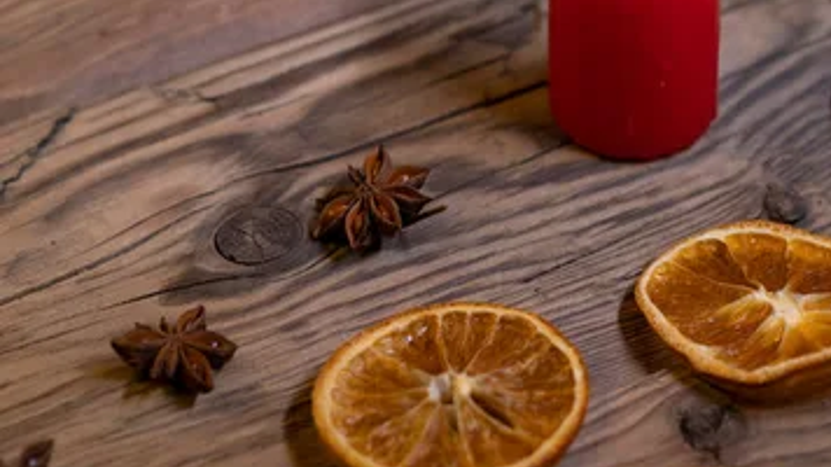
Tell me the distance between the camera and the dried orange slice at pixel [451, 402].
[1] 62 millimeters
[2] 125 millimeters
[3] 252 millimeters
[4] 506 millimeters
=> [4]
